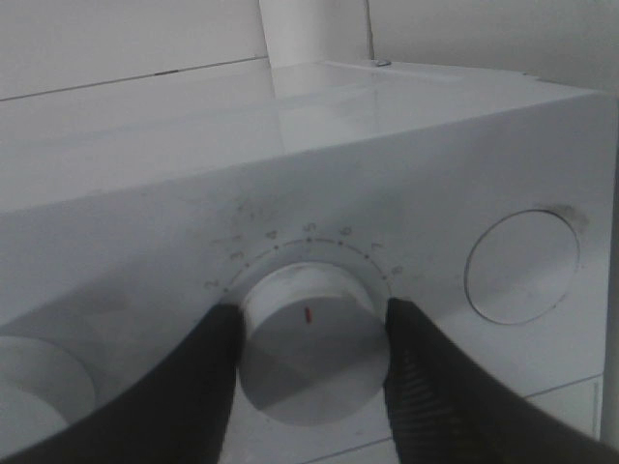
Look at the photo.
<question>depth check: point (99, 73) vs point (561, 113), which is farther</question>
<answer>point (99, 73)</answer>
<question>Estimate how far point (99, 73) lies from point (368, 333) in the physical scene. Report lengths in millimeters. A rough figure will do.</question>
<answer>827</answer>
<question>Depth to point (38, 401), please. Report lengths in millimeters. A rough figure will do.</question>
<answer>107</answer>
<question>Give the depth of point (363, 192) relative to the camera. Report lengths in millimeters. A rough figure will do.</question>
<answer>121</answer>
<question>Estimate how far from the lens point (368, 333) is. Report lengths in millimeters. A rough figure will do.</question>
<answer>112</answer>
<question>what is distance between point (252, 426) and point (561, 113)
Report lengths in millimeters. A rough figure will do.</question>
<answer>120</answer>
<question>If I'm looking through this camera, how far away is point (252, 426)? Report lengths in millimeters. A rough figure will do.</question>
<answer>139</answer>
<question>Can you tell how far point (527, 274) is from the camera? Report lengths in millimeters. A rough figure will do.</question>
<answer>138</answer>
